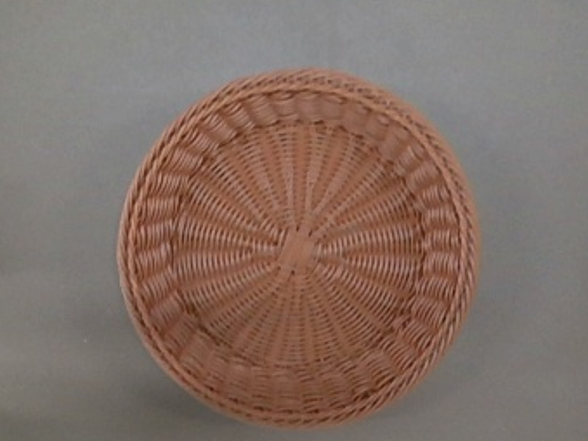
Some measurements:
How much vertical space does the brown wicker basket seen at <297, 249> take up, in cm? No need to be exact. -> 6 centimetres
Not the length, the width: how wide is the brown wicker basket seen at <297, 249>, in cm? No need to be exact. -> 29 centimetres
